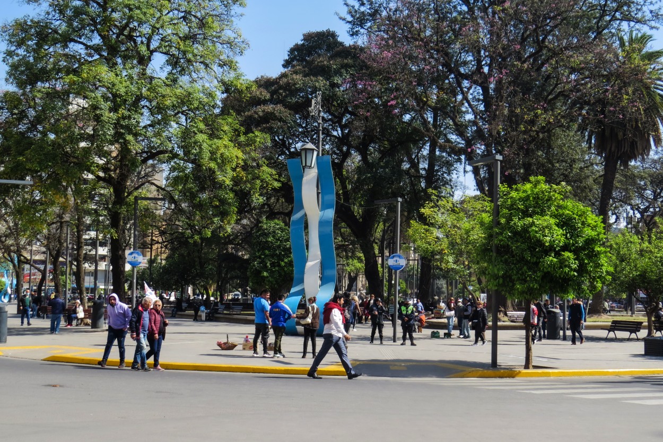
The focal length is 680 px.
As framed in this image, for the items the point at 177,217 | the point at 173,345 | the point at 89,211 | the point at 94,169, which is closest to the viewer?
the point at 173,345

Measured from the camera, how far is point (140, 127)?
2597 centimetres

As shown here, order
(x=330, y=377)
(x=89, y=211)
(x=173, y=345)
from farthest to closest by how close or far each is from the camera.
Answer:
(x=89, y=211) > (x=173, y=345) > (x=330, y=377)

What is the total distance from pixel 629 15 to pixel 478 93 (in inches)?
331

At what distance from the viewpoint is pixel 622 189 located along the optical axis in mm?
53938

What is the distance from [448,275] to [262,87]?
55.0ft

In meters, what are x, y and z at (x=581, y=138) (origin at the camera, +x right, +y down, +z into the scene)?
(15.13, -4.99, 41.34)

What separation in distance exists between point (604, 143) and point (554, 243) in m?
24.3

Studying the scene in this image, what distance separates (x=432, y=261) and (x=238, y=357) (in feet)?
55.7

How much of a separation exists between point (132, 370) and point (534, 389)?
8.76m

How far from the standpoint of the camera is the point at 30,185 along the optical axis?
25984 mm

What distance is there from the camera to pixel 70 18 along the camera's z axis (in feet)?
86.9

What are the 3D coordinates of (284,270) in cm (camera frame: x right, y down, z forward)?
(-259, 272, 3766)

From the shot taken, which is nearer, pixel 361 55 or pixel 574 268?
pixel 574 268

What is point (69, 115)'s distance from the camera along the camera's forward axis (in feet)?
84.9

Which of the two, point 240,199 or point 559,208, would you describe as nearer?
point 559,208

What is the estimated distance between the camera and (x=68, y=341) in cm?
2273

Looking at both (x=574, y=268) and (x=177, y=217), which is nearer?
(x=574, y=268)

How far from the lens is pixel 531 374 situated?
16.0 metres

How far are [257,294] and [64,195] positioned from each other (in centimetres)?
1622

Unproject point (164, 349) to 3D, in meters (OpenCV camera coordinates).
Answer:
(-4.86, 3.72, 19.78)

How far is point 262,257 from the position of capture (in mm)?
38000

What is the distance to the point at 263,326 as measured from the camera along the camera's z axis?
58.7 ft
